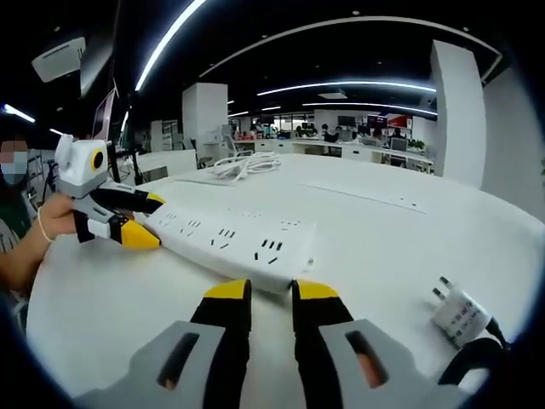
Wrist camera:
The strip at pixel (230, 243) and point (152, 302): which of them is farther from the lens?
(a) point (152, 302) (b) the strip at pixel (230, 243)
b
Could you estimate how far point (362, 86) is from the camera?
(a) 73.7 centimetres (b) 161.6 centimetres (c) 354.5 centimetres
c
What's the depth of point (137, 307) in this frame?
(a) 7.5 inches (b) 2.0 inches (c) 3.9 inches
c
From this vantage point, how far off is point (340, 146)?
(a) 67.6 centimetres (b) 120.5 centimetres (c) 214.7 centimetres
c
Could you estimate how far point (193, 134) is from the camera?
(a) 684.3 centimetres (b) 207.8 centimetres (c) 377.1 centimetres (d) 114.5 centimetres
c
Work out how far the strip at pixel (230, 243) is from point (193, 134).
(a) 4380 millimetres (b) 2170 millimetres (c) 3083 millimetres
a
